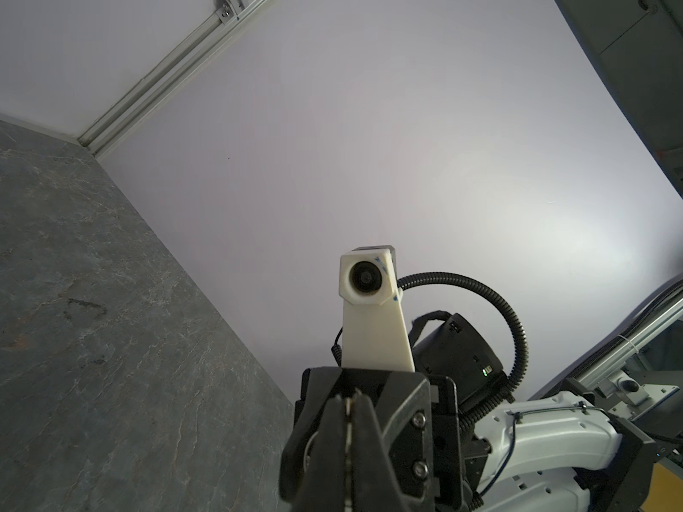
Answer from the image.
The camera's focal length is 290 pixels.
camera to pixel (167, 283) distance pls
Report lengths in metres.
Roughly 0.487 m.
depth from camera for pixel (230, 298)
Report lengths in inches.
About 24.3 in.
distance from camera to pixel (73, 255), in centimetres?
36.1 cm or so.
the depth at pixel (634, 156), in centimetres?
63.9 cm or so.
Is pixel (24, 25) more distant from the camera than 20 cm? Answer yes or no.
yes
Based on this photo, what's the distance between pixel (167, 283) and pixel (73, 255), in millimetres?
140 mm
